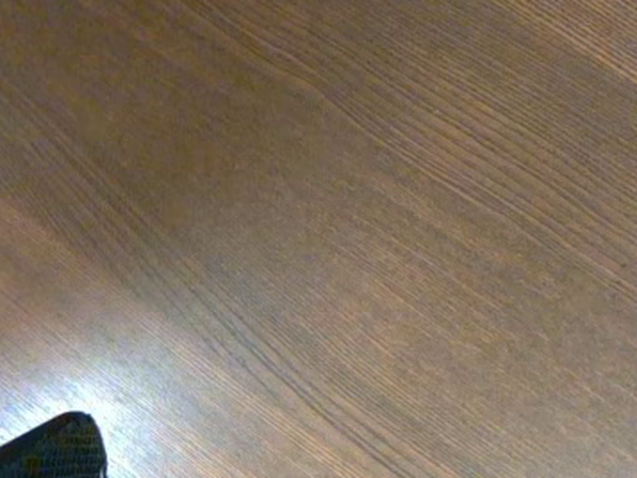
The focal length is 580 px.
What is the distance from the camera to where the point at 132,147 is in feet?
1.344

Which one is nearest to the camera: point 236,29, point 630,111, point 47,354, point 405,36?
point 630,111

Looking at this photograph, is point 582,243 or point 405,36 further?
point 405,36

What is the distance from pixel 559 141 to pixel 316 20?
0.169 m

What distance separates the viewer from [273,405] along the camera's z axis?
0.376 meters

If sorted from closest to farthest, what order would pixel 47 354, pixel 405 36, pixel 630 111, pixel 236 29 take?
pixel 630 111, pixel 405 36, pixel 236 29, pixel 47 354

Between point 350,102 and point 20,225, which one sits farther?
point 20,225

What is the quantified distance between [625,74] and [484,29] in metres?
0.086

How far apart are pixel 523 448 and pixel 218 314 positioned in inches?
8.14

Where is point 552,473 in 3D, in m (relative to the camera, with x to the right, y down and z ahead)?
(0.135, 0.136, 0.321)

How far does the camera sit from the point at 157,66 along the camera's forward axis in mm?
405

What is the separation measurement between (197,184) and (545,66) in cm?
23.1

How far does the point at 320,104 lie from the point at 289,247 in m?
0.092

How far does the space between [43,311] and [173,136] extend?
155mm

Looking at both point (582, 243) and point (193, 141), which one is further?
point (193, 141)

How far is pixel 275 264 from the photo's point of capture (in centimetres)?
37.6

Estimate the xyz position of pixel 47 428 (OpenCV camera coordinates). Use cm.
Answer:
(-3.9, 2.8, 9.0)

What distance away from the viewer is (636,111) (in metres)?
0.308

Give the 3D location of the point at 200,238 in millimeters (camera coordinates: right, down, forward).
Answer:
(-75, -1, 393)

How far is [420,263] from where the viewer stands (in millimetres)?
347

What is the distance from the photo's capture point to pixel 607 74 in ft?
1.028

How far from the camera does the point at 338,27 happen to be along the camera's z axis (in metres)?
0.365

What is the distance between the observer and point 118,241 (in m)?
0.412
